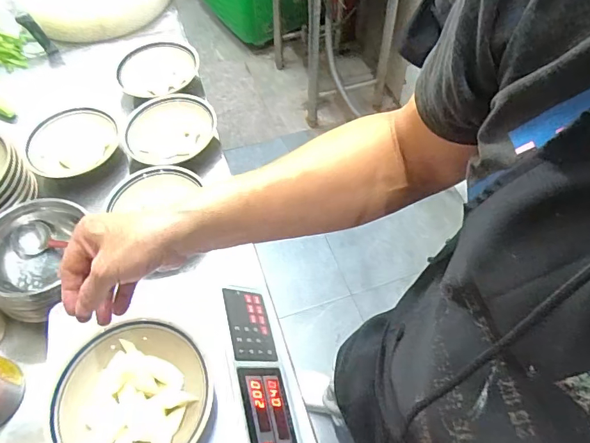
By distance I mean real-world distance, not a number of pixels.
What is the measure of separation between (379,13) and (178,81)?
3.932 ft

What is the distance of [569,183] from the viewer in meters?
0.216

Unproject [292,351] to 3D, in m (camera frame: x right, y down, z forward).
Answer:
(-0.007, 0.417, 1.450)

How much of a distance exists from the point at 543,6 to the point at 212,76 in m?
2.107

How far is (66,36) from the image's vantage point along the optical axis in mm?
1134

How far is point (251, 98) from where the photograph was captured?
2068mm

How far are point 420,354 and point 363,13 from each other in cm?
175.5

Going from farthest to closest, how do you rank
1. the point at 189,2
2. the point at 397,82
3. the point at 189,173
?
the point at 189,2 → the point at 397,82 → the point at 189,173

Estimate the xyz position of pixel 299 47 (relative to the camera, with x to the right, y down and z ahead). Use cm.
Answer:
(2.4, -87.7, 227.4)

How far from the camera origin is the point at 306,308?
1.598m

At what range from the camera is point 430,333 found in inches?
14.56

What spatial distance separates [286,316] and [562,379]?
4.459ft

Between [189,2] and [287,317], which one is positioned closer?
[287,317]

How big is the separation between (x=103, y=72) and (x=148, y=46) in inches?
4.69

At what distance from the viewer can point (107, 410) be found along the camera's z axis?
54.7 cm

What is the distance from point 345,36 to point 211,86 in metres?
0.676

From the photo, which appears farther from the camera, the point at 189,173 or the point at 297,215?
the point at 189,173

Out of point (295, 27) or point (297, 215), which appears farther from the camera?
point (295, 27)

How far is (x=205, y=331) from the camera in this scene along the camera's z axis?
64.7 cm

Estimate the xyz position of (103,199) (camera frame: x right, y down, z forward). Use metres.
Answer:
(-0.388, -0.045, 0.917)

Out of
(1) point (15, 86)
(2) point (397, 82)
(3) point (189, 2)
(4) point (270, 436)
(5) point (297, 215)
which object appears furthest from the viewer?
(3) point (189, 2)

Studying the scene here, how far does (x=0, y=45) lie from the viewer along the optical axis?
3.629 ft

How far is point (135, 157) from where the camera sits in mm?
905
